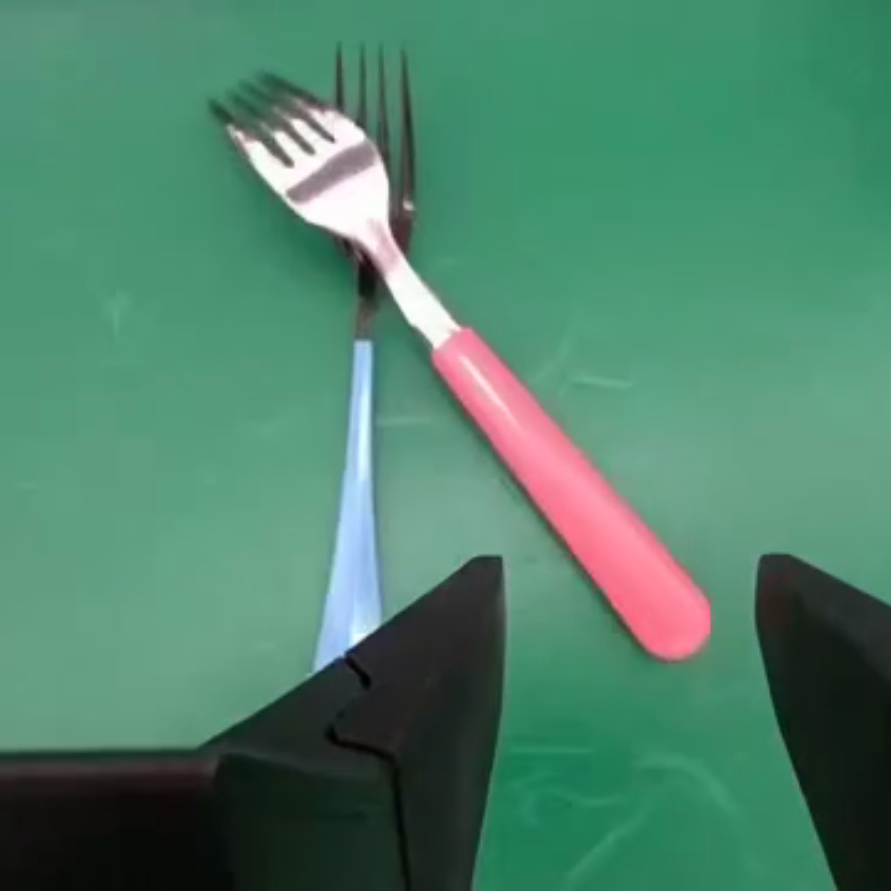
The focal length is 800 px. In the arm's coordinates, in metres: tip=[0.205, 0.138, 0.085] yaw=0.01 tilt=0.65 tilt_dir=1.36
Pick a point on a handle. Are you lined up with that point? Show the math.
Handle: pixel (654, 595)
Going straight down, the gripper lands at: (543, 632)
Gap right in the image ≈ 0.025 m
Gap up in the image ≈ 0.008 m
Image right, in the arm's axes = (cos(yaw), sin(yaw)) = (cos(0.01), sin(0.01)) = (1.000, 0.010)
Image up, in the arm's axes = (-sin(yaw), cos(yaw)) = (-0.010, 1.000)
Move = gap right · image right + gap up · image up = 0.025 · (1.000, 0.010) + 0.008 · (-0.010, 1.000) = (0.025, 0.008) m
Goal = tip + move = (0.205, 0.138) + (0.025, 0.008) = (0.230, 0.146) m
Distance to move = √(0.025² + 0.008²) = 0.026 m
Lined up (within 0.02 m)? 0.026 ≥ 0.02, so no
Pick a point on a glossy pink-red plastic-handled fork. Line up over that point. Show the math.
Glossy pink-red plastic-handled fork: pixel (300, 144)
Going straight down, the gripper lands at: (543, 632)
Gap right in the image ≈ -0.064 m
Gap up in the image ≈ 0.115 m
Image right, in the arm's axes = (cos(yaw), sin(yaw)) = (cos(0.01), sin(0.01)) = (1.000, 0.010)
Image up, in the arm's axes = (-sin(yaw), cos(yaw)) = (-0.010, 1.000)
Move = gap right · image right + gap up · image up = -0.064 · (1.000, 0.010) + 0.115 · (-0.010, 1.000) = (-0.065, 0.114) m
Goal = tip + move = (0.205, 0.138) + (-0.065, 0.114) = (0.140, 0.252) m
Distance to move = √((-0.065)² + 0.114²) = 0.131 m
Lined up before the move (within 0.02 m)? 0.131 ≥ 0.02, so no
